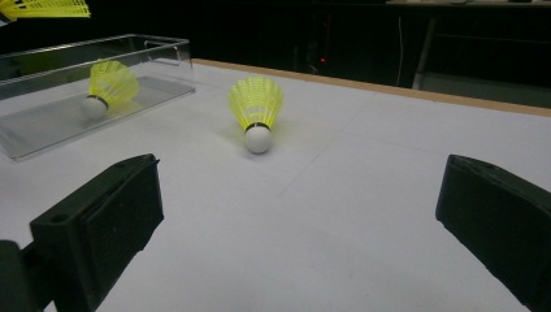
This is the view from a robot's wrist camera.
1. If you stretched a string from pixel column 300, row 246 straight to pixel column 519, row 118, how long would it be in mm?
339 mm
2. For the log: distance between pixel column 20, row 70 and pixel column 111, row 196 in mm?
444 mm
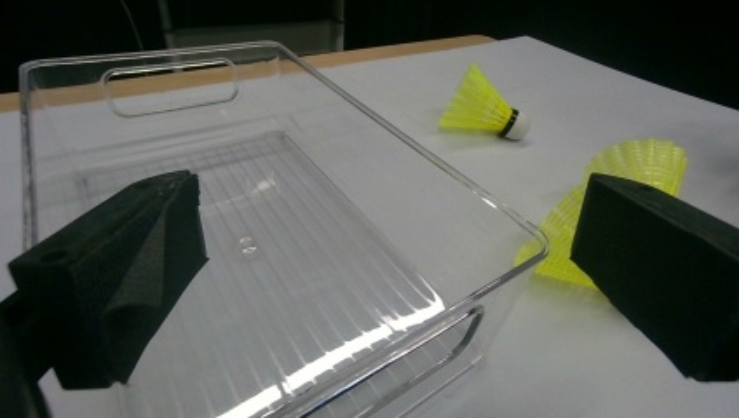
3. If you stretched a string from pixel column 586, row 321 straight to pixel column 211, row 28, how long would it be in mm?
1653 mm
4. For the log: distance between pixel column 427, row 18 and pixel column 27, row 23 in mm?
1384 mm
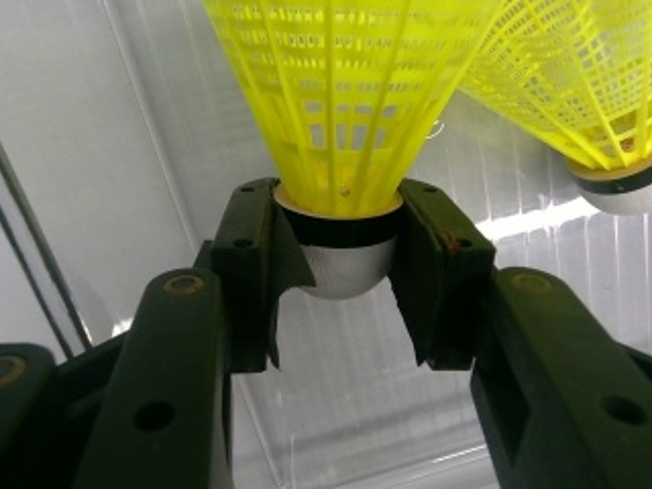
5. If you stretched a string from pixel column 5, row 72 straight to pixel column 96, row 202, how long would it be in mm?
40 mm
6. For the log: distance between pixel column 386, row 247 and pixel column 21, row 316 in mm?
113 mm
